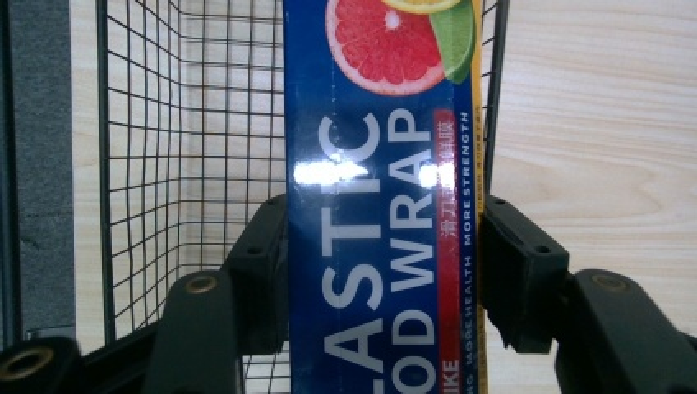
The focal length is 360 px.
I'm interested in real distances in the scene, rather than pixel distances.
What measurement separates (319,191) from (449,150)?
2.8cm

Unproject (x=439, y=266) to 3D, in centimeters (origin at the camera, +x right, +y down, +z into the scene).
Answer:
(1.8, 1.4, 7.2)

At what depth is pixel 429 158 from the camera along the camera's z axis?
0.072 meters

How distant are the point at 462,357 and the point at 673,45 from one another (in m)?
0.272

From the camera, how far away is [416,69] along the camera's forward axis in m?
0.073

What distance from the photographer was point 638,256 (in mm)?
243

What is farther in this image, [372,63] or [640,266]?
[640,266]

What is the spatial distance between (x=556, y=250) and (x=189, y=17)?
21.2 centimetres

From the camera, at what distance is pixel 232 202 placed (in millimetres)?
214

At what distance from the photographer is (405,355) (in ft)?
0.232

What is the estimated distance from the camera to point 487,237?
0.260 ft

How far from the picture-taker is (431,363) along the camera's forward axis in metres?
0.071

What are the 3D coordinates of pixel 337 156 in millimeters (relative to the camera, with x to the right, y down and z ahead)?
(-2, -8, 72)

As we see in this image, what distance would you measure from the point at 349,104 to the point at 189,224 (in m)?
0.173

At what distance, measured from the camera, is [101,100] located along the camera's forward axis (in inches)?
5.14

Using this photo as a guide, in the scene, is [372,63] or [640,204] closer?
[372,63]

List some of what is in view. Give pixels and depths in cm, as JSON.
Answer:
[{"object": "plastic wrap box", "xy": [382, 197], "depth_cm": 7.2}]

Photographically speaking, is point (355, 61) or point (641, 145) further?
point (641, 145)
